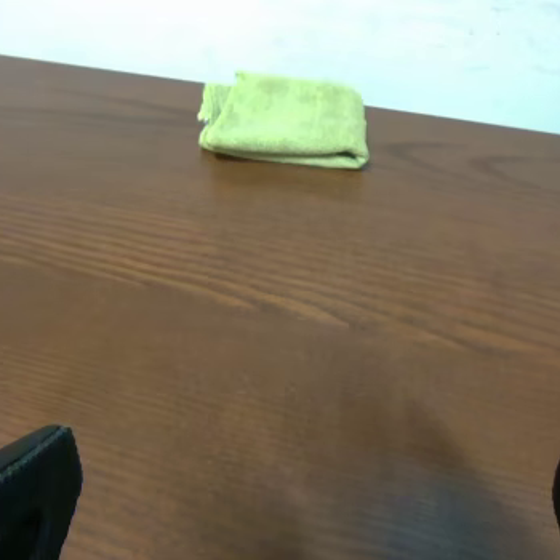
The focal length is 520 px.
- With 10 inches more along my pointing direction, would I still be short of the lime-green cloth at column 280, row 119? Reply YES or NO.
- YES
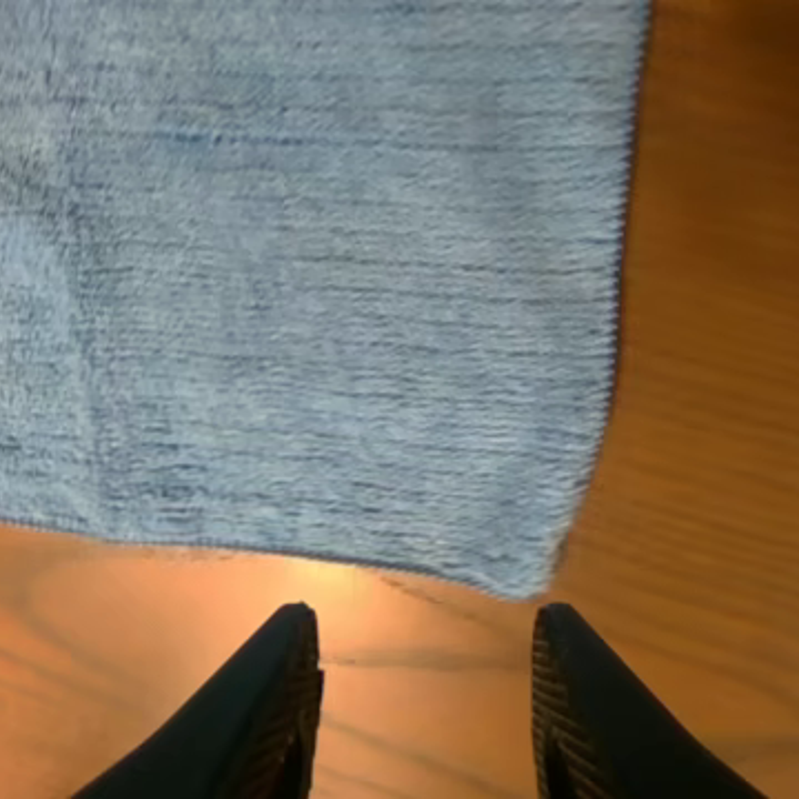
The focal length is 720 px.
- With 3 inches more along my pointing direction, would I still be short of the cloth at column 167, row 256? Reply YES or NO.
- YES
